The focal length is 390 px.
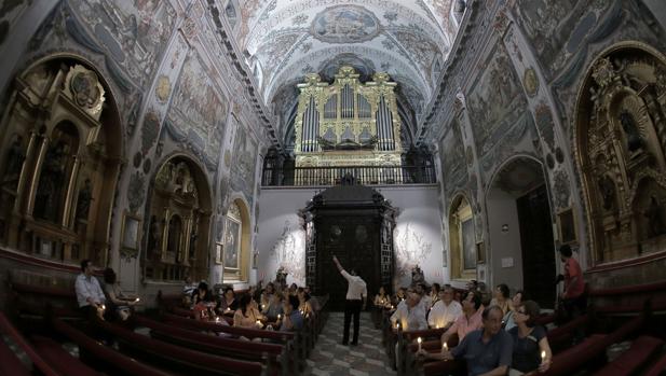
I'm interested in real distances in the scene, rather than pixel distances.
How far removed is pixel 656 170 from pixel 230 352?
5.96 m

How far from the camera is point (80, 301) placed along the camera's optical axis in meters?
5.21

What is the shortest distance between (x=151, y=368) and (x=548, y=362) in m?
2.74

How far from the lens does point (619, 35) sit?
18.5 ft

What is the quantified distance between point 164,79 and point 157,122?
98 cm

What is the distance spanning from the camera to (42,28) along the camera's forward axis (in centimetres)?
542

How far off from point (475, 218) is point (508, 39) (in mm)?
5425

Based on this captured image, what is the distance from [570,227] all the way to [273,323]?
18.5ft

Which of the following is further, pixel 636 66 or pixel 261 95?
pixel 261 95

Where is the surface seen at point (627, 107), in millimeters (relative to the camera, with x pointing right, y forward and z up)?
(4349, 5801, 1195)

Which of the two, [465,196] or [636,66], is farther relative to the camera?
[465,196]

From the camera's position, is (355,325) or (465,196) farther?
(465,196)

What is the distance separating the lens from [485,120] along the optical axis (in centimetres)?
1065

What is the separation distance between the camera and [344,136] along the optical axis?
19094 millimetres

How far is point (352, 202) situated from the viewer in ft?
47.9

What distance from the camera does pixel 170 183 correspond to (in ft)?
32.4

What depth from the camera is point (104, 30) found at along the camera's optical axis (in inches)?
267

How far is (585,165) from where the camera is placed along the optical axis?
693cm

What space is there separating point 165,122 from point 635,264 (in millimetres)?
9324

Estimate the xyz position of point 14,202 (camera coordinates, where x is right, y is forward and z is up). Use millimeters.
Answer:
(-4329, 5344, -191)

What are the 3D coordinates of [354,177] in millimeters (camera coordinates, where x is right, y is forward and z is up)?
(947, 17234, 473)

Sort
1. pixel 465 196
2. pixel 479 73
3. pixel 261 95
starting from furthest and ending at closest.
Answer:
pixel 261 95 → pixel 465 196 → pixel 479 73

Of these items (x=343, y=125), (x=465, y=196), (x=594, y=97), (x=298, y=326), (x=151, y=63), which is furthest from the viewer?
(x=343, y=125)
